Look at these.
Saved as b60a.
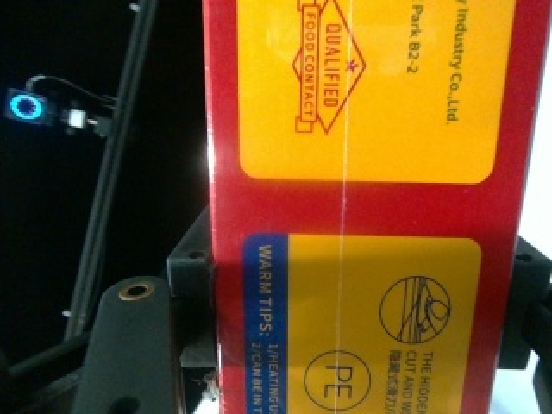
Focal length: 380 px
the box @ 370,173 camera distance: 6.6 cm
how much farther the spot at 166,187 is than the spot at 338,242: 104.7 cm
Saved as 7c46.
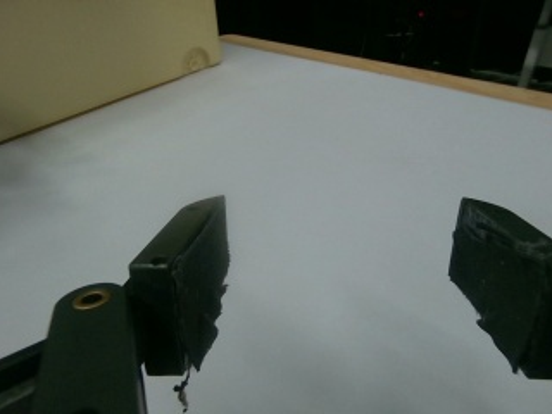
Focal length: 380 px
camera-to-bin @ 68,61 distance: 41.3 cm
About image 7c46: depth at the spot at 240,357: 19.3 cm
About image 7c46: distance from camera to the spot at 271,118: 40.3 cm
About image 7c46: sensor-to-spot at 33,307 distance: 23.3 cm
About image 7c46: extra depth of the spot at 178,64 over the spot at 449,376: 33.0 cm
